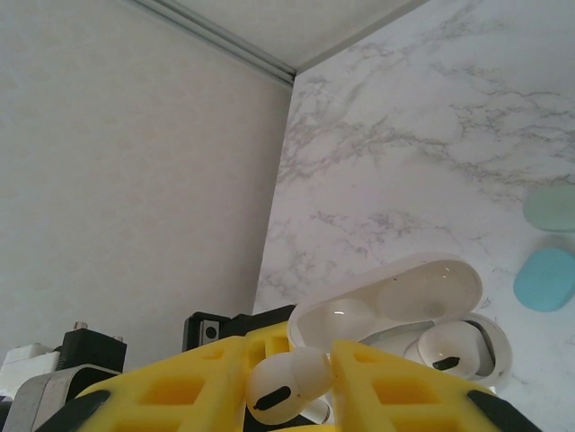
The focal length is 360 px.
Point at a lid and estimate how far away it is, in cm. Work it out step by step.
Position in the image: (434, 287)
Edges: (288, 324), (478, 275)
Size in the image = √((478 - 288)² + (324 - 275)²) = 196 px
Actual size ≈ 5.7 cm
Distance from the camera = focal length · actual size / size in the image = 360 · 5.7 / 196 = 10.5 cm
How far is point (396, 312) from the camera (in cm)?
10.4
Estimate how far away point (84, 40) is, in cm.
61.7
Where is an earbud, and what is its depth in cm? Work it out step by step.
Position in the image: (288, 380)
Edges: (247, 404), (329, 363)
Size in the image = √((329 - 247)² + (404 - 363)²) = 92 px
Actual size ≈ 2.2 cm
Distance from the camera = focal length · actual size / size in the image = 360 · 2.2 / 92 = 8.6 cm
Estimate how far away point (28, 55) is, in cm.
56.8
